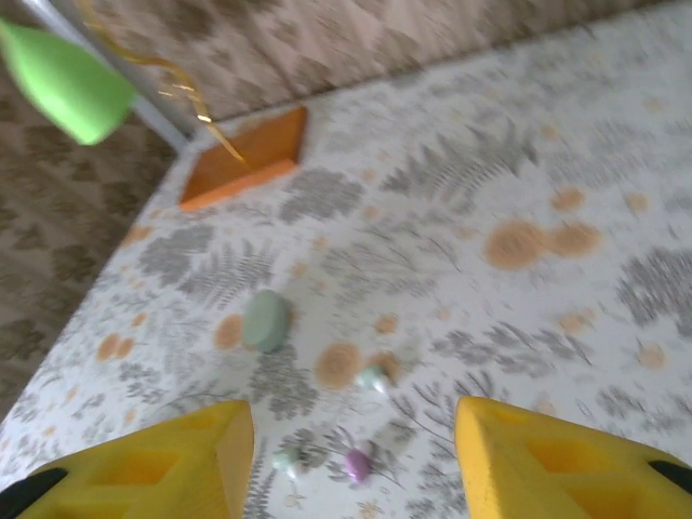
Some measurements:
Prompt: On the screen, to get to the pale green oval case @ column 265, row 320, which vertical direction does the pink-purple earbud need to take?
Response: up

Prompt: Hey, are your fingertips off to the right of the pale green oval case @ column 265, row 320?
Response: yep

